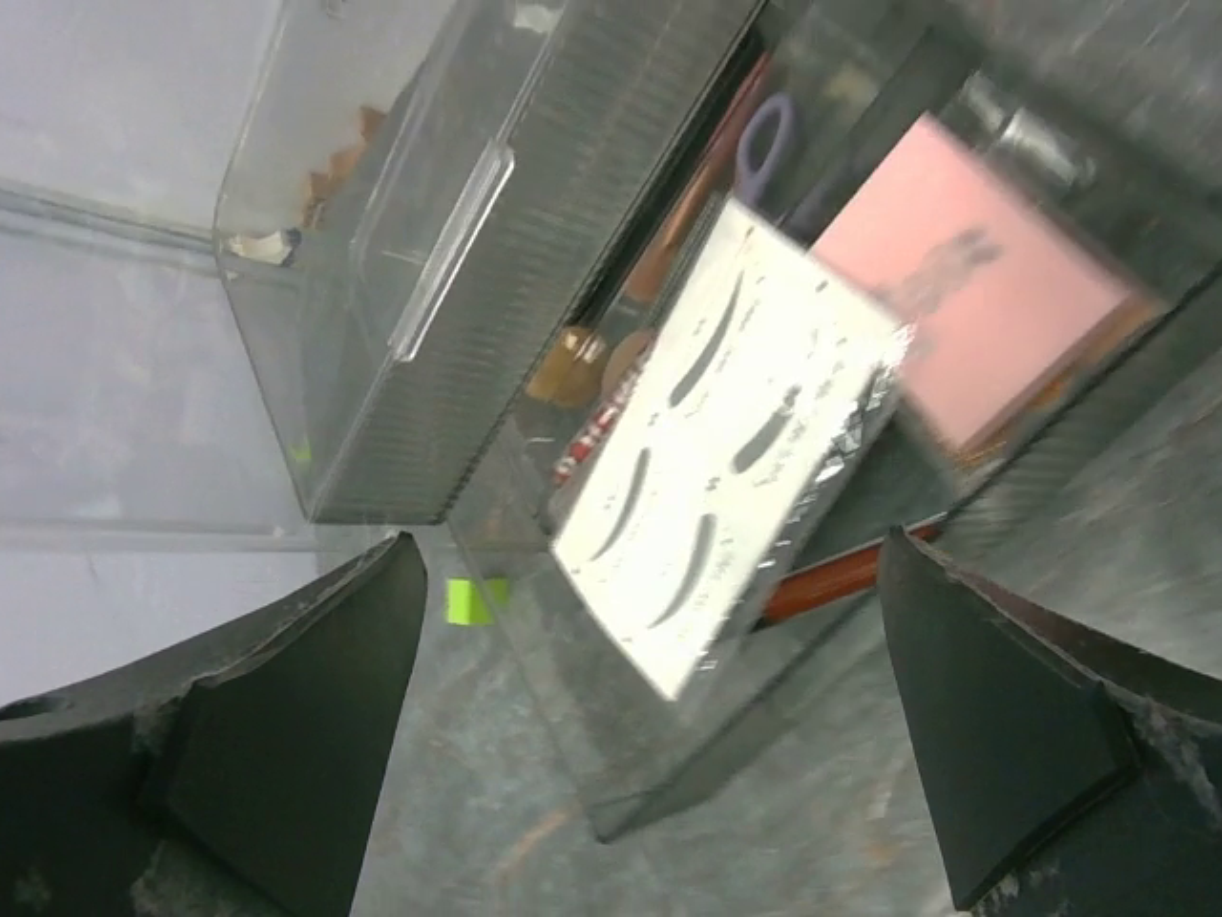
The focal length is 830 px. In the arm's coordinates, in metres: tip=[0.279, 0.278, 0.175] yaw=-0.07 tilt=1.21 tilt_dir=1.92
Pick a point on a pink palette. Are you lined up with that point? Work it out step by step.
Pink palette: at (940, 243)
Where the gripper would land if lowered straight down: (1042, 561)
Gap right in the picture ≈ 0.012 m, after correcting for the viewing angle (in raw pixels, the point is left of the landing spot)
Gap up in the picture ≈ 0.080 m
Picture right, in the arm's axes = (cos(yaw), sin(yaw)) = (cos(-0.07), sin(-0.07)) = (0.998, -0.070)
Picture up, in the arm's axes = (-sin(yaw), cos(yaw)) = (0.070, 0.998)
Move = gap right × picture right + gap up × picture up = 0.012 × (0.998, -0.070) + 0.080 × (0.070, 0.998) = (0.018, 0.079) m
Target = tip + move = (0.279, 0.278) + (0.018, 0.079) = (0.297, 0.357) m
Distance to move = √(0.018² + 0.079²) = 0.081 m
Lined up (within 0.02 m)? 0.081 ≥ 0.02, so no
